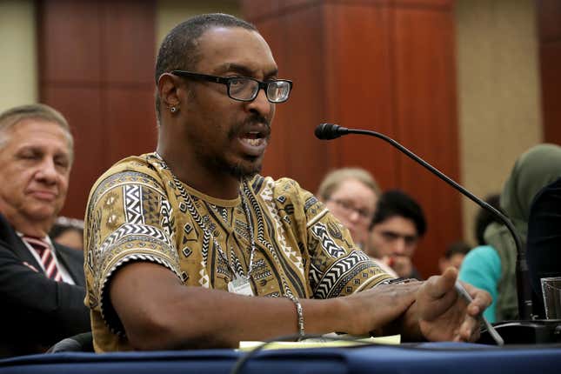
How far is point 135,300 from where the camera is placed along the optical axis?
318cm

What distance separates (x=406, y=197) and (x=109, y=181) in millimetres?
6393

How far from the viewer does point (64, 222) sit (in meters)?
12.4

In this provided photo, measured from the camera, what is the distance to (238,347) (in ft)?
10.4

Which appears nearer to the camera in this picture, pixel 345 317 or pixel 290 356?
pixel 290 356

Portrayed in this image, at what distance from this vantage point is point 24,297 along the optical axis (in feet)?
17.5

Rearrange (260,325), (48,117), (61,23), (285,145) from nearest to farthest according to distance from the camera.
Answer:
1. (260,325)
2. (48,117)
3. (285,145)
4. (61,23)

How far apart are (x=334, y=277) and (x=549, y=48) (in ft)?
37.8

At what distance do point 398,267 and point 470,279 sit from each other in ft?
7.12

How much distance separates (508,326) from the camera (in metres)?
3.37

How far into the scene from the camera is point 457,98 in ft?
51.3

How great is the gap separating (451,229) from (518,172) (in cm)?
880

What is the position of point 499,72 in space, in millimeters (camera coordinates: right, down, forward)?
(2335, -1219, 18844)

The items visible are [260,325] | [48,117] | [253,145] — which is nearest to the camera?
[260,325]

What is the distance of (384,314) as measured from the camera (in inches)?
137

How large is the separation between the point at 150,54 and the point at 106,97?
2.80 ft

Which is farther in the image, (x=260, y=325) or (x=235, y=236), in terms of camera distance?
(x=235, y=236)

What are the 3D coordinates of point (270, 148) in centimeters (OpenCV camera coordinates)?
(-8, -33, 1522)

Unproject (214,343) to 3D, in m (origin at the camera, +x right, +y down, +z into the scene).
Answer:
(-0.12, 0.28, 3.14)

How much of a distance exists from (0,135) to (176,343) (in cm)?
387

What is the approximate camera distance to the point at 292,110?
14.7m

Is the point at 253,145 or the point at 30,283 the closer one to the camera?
the point at 253,145

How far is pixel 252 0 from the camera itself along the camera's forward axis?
16.0 meters
